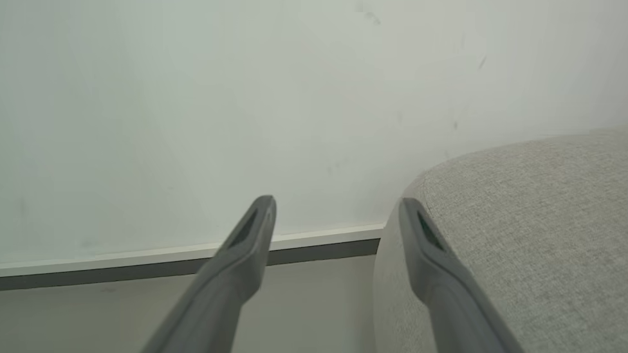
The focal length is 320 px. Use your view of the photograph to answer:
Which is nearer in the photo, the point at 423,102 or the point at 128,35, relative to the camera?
the point at 128,35

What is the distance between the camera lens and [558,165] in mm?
194

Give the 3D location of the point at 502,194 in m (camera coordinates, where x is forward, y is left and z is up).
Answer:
(0.191, -0.120, -0.012)

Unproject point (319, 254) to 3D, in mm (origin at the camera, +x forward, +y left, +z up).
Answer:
(571, -10, -141)

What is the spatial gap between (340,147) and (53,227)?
0.49 metres

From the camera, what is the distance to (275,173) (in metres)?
0.50

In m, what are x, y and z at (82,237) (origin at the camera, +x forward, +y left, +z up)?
(0.557, 0.389, -0.103)

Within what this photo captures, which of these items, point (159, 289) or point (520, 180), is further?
point (159, 289)

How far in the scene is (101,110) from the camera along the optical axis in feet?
1.42

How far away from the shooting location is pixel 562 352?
0.12 meters

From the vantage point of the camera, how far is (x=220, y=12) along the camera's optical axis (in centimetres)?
37.0

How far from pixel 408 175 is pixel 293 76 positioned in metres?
0.24

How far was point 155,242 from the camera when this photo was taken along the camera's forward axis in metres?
0.57

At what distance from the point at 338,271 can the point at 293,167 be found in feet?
0.64

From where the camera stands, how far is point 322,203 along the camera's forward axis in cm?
53.4

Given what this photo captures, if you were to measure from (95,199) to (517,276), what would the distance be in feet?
1.87

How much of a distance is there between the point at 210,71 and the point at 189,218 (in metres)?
0.25

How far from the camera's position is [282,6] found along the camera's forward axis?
1.202 feet

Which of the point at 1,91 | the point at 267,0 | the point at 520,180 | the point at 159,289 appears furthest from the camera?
the point at 159,289

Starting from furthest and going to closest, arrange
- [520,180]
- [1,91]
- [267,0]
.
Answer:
[1,91], [267,0], [520,180]

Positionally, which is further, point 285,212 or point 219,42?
point 285,212

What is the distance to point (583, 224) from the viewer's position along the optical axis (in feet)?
0.50
